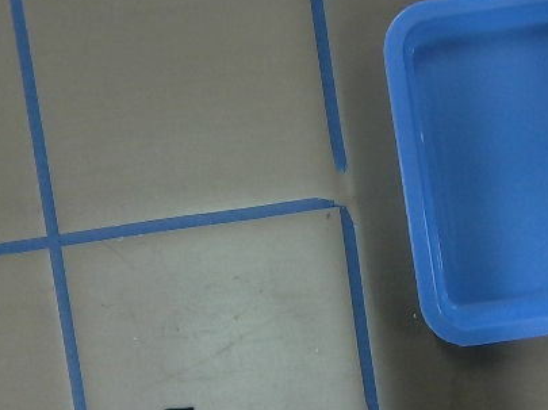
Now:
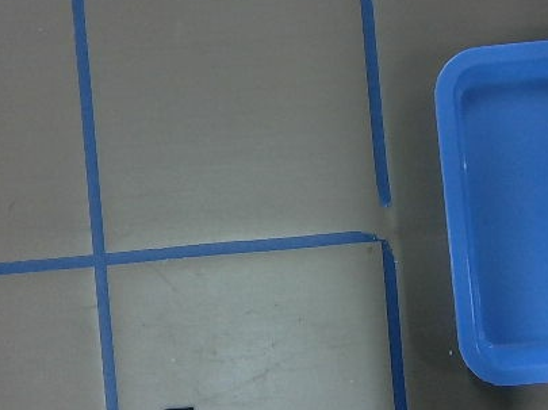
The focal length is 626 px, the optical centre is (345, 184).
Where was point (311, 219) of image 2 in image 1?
[267, 188]
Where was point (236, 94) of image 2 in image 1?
[181, 63]
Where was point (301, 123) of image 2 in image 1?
[250, 90]
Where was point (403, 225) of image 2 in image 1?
[361, 188]
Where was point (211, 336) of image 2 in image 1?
[172, 312]
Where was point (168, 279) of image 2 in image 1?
[124, 257]
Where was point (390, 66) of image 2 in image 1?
[339, 26]
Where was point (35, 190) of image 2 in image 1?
out of view
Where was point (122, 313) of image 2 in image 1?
[80, 293]
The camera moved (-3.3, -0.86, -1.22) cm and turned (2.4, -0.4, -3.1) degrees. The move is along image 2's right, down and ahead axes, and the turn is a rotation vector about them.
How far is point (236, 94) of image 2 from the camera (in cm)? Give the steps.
Match in image 1: (181, 63)
Lens distortion: small
With the camera's turn undone = (181, 63) rotated by (-2.4, 0.4, 3.1) degrees = (193, 82)
Shift in x = 193 - 236 = -43 px
Pixels from centre = 193 - 345 = -152 px
Depth = (focal length · move right - pixels from centre · move ahead) / shift = (626 · (-3.3) - (-152) · (-1.22)) / (-43) = (-2065.8 - 185.44) / (-43) = -2251.24 / (-43) = 52.4 cm
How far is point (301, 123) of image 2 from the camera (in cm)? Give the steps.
Match in image 1: (250, 90)
Lens distortion: small
With the camera's turn undone = (250, 90) rotated by (-2.4, 0.4, 3.1) degrees = (259, 112)
Shift in x = 259 - 301 = -42 px
Pixels from centre = 259 - 345 = -86 px
Depth = (focal length · move right - pixels from centre · move ahead) / shift = (626 · (-3.3) - (-86) · (-1.22)) / (-42) = (-2065.8 - 104.92) / (-42) = -2170.72 / (-42) = 51.7 cm
